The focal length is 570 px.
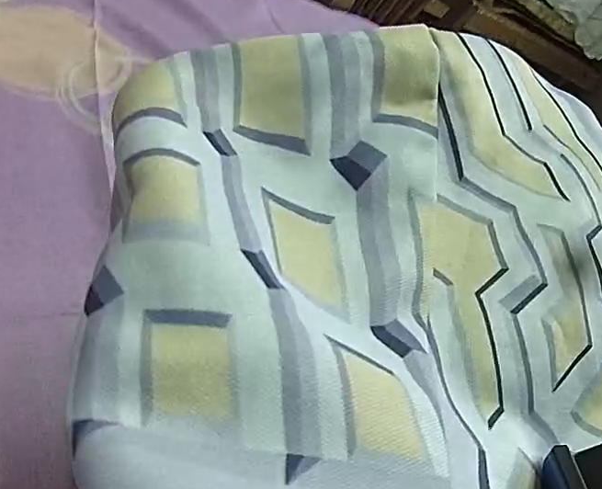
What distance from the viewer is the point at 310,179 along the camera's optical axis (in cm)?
12.7

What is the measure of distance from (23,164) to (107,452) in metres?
0.272

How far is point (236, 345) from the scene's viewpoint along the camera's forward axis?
0.088 m

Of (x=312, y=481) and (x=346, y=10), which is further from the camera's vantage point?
(x=346, y=10)

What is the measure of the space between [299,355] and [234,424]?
0.015 meters

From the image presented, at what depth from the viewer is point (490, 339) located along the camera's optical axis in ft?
0.400

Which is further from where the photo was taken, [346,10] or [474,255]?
[346,10]

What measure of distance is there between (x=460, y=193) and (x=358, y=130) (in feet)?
0.098

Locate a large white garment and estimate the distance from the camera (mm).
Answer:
[346,265], 117 mm

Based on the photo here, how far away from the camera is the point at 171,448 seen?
7.7cm

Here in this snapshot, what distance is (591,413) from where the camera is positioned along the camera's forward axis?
118 mm

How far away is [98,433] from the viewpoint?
0.077 meters

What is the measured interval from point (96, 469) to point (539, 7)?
1.687 m

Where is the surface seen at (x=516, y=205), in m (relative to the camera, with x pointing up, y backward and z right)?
(0.011, -0.139, 0.055)

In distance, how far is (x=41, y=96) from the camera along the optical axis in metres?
0.352

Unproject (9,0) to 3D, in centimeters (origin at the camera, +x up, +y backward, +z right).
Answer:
(22.1, -42.7, -27.4)

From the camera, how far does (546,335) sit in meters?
0.125

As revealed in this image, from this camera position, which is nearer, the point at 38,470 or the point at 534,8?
the point at 38,470
